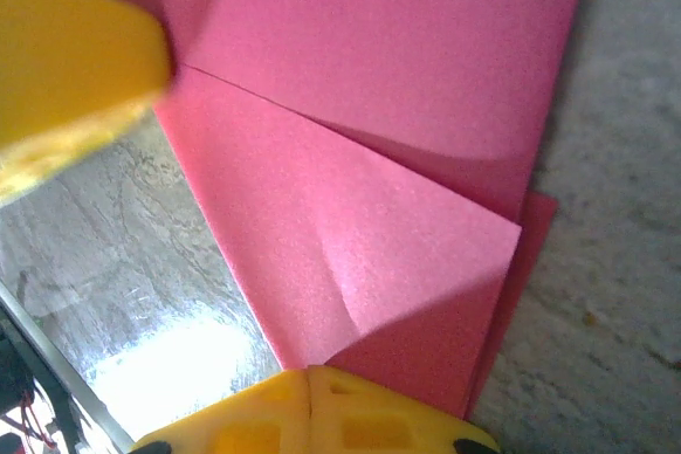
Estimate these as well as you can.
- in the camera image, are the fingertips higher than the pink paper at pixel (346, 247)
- No.
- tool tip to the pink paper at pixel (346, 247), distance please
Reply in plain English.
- The pink paper at pixel (346, 247) sits 1.4 inches from the gripper's fingertips.
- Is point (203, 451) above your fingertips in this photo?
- No.
